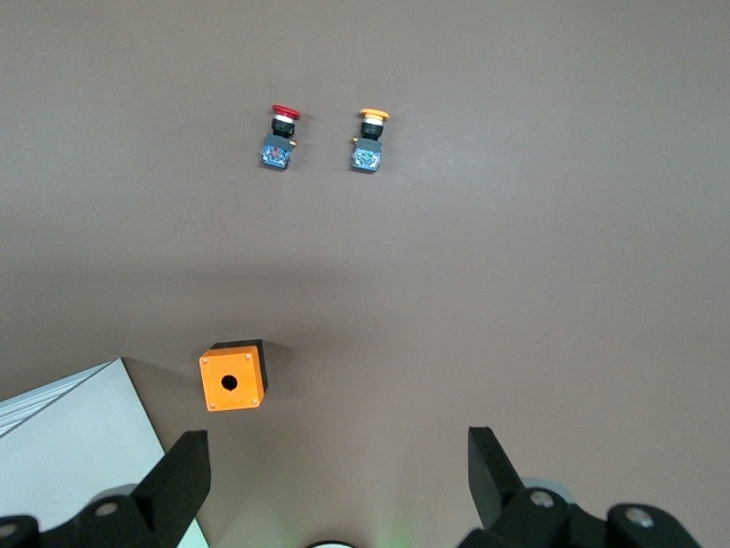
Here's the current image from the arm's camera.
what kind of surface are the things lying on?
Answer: a plain, smooth greyish-beige surface
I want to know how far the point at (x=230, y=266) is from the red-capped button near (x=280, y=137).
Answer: 19.4 centimetres
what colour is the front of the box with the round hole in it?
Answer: it's orange.
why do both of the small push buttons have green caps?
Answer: they don't, one is red and the other is yellow.
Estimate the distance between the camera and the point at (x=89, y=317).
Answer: 63.8 centimetres
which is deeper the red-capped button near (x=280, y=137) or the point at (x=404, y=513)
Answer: the point at (x=404, y=513)
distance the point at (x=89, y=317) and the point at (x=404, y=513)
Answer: 56.6 centimetres
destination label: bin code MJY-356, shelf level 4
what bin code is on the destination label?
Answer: the bin code is MJY-356.
